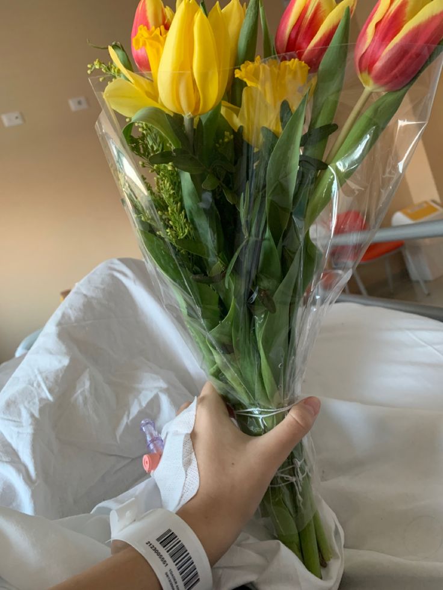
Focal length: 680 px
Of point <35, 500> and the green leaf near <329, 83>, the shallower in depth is the green leaf near <329, 83>.
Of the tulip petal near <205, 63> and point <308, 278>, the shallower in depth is the tulip petal near <205, 63>.
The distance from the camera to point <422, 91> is 44.1 centimetres.
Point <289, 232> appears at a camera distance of 47.0 centimetres.
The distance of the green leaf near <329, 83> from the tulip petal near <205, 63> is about 8.4 centimetres.
